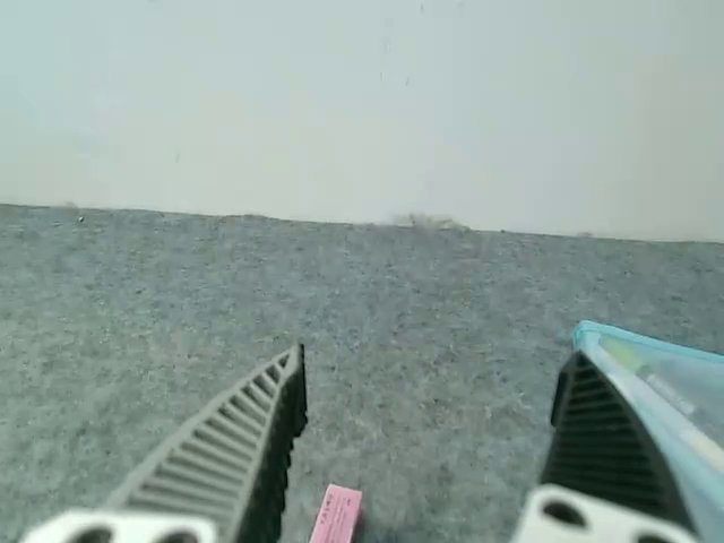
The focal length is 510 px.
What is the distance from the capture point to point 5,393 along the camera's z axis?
0.868 ft

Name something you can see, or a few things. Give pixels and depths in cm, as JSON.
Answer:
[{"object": "eraser", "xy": [337, 515], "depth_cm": 20.1}, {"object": "pale wall", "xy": [362, 92], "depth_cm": 42.9}]

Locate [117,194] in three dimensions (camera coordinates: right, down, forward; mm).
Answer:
(-232, -77, 487)

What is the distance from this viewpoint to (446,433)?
24.9 cm

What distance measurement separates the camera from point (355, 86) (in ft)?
1.403

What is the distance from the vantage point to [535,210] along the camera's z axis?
46.6cm

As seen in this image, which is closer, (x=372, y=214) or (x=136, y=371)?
(x=136, y=371)

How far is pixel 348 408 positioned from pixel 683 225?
0.382 metres

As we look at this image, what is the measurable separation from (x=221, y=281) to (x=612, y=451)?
29.6 centimetres

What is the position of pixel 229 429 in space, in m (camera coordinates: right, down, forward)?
(-0.024, 0.028, 0.094)

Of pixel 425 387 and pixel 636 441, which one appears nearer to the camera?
pixel 636 441

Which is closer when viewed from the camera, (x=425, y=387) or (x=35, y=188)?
(x=425, y=387)

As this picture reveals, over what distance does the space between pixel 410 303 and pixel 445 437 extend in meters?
0.101

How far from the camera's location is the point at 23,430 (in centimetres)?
24.6

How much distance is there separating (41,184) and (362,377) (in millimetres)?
401

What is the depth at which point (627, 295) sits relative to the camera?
1.145ft

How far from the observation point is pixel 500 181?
455mm

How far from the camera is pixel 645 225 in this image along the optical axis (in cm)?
46.8
